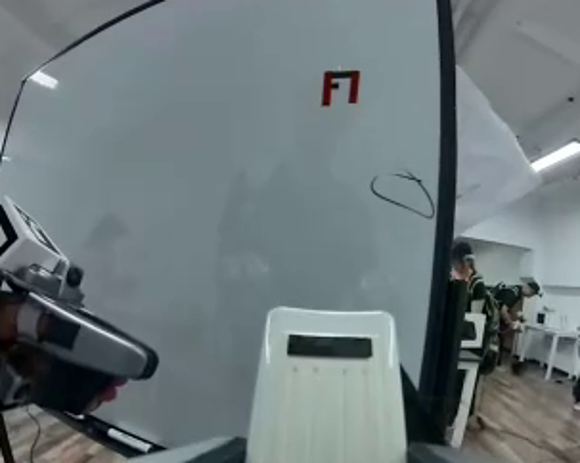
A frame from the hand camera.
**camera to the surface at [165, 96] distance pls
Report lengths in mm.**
506 millimetres

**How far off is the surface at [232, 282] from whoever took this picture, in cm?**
39.1 centimetres

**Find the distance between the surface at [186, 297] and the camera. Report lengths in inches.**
16.3 inches

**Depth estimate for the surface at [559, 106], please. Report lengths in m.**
2.445 metres

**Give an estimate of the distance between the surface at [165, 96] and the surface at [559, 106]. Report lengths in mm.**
3943 millimetres

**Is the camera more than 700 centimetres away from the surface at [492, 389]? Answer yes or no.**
No

